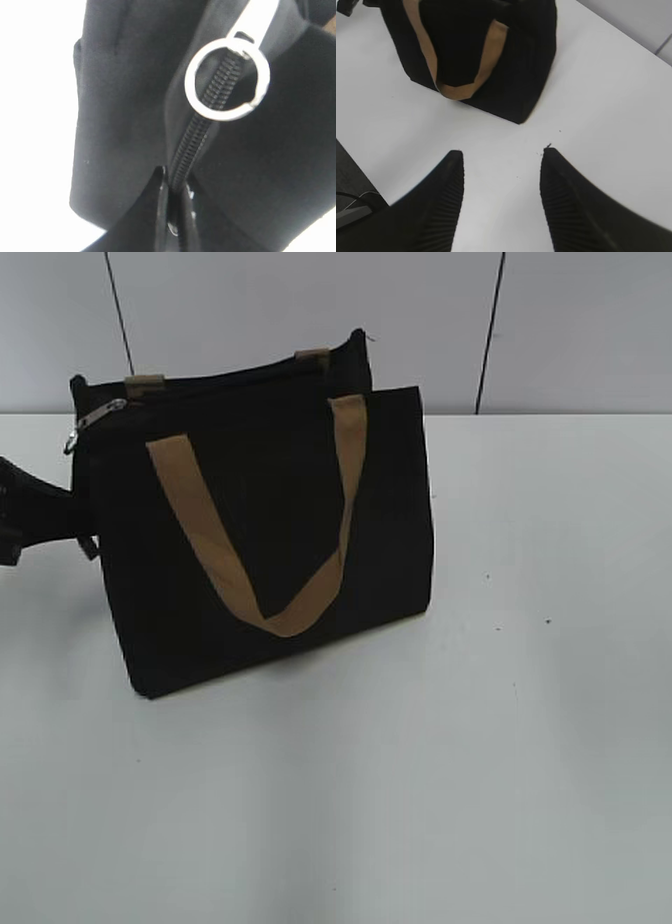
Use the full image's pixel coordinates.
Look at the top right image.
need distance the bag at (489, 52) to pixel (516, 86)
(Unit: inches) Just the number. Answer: 2.9
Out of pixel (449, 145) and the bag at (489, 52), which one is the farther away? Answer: pixel (449, 145)
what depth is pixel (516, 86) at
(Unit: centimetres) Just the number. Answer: 41.7
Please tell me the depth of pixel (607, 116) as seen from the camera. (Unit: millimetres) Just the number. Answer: 472
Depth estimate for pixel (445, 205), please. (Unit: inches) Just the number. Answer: 3.4
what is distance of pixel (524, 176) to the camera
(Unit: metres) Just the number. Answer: 0.440
